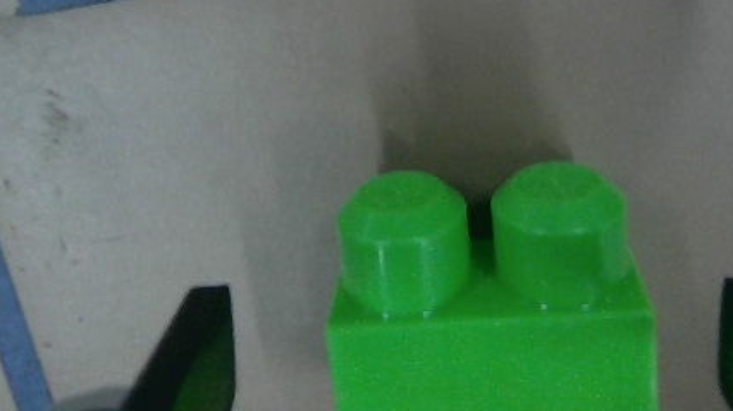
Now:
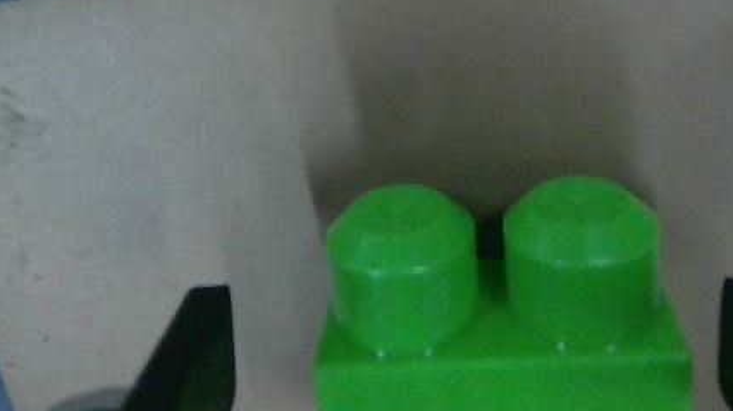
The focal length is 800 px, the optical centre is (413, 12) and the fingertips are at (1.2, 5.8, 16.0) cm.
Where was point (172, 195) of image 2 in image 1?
[198, 184]
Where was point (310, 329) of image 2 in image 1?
[321, 304]
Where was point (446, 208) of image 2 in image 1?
[441, 190]
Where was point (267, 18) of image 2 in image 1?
[284, 25]
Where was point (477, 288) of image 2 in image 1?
[469, 259]
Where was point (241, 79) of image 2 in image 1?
[260, 80]
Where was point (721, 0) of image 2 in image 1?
[678, 8]
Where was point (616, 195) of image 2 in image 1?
[589, 176]
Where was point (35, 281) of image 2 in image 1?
[72, 265]
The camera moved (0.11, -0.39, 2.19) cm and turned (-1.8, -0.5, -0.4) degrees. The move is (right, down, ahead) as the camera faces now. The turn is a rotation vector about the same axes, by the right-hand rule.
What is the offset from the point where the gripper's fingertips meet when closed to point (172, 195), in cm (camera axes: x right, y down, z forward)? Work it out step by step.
Same point in image 1: (198, 184)
Lens distortion: small
Without the rotation = (198, 184) rotated by (1.8, 0.5, 0.4) degrees = (206, 156)
Parallax in y = 156 - 195 = -39 px
Pixels from centre = 156 - 12 = 144 px
Depth = (focal length * move down - pixels from centre * move ahead) / parallax = (800 * (-0.39) - 144 * 2.19) / (-39) = (-312 - 315.36) / (-39) = -627.36 / (-39) = 16.1 cm
Right of the camera = (x - centre x) * depth / focal length = (172 - 413) * 16.1 / 800 = -4.9 cm
Down from the camera = (y - centre y) * depth / focal length = (195 - 12) * 16.1 / 800 = 3.7 cm
From the fingertips = (right, down, depth) - fingertips = (-4.9, 3.7, 16.1) - (1.2, 5.8, 16.0) = (-6.1, -2.1, 0.1) cm
Would closing now pinch that exact spot? no
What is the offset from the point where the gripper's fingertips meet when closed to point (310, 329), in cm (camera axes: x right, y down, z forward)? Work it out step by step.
Same point in image 1: (321, 304)
Lens distortion: small
Without the rotation = (321, 304) rotated by (1.8, 0.5, 0.4) degrees = (327, 275)
Parallax in y = 275 - 329 = -54 px
Pixels from centre = 275 - 12 = 263 px
Depth = (focal length * move down - pixels from centre * move ahead) / parallax = (800 * (-0.39) - 263 * 2.19) / (-54) = (-312 - 575.97) / (-54) = -887.97 / (-54) = 16.4 cm
Right of the camera = (x - centre x) * depth / focal length = (310 - 413) * 16.4 / 800 = -2.1 cm
Down from the camera = (y - centre y) * depth / focal length = (329 - 12) * 16.4 / 800 = 6.5 cm
From the fingertips = (right, down, depth) - fingertips = (-2.1, 6.5, 16.4) - (1.2, 5.8, 16.0) = (-3.3, 0.7, 0.4) cm
Would closing now pinch that exact spot? maybe
